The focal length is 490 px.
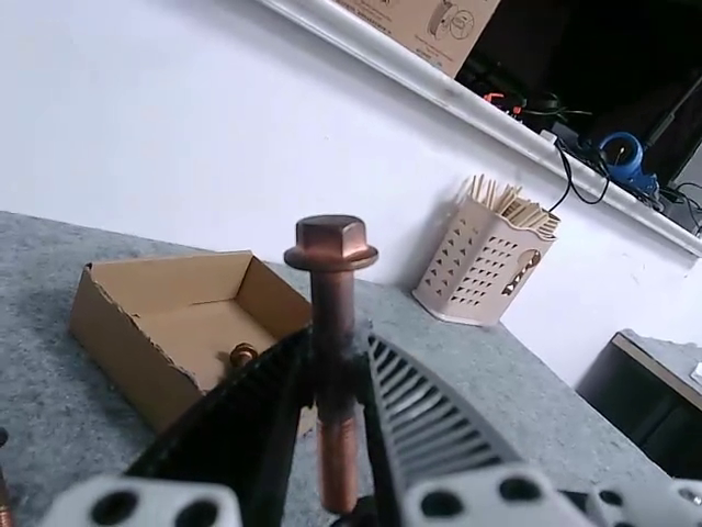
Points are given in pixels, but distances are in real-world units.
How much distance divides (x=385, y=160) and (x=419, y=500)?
51.3 cm

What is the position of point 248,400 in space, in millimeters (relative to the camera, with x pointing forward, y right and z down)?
(100, -21, 28)

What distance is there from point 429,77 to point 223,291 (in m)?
0.297

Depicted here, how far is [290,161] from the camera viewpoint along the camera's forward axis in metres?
0.508

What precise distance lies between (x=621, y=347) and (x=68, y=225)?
3.654 ft

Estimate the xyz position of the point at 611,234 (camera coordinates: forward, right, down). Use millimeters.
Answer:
(858, 450, -50)

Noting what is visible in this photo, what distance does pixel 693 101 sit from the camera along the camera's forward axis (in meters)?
0.960

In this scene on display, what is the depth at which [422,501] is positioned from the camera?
0.074 metres

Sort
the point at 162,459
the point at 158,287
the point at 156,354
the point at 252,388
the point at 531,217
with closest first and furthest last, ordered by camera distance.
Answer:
1. the point at 162,459
2. the point at 252,388
3. the point at 156,354
4. the point at 158,287
5. the point at 531,217

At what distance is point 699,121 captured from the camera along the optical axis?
3.275 ft

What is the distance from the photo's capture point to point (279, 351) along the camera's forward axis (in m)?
0.118

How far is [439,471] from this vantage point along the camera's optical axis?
0.080 meters

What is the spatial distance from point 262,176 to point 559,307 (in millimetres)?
642

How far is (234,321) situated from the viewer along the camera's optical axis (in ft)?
1.379

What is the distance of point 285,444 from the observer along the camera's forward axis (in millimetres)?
96

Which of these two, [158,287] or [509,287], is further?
[509,287]

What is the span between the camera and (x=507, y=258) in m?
0.651

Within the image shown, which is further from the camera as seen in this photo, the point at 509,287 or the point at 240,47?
the point at 509,287

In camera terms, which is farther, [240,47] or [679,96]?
[679,96]

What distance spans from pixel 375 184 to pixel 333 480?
0.476 metres

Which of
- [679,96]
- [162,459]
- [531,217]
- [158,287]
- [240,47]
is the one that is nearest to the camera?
[162,459]

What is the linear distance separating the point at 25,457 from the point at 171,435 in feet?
0.668

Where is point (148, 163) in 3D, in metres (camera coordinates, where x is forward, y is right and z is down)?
(0.443, -0.181, -0.090)
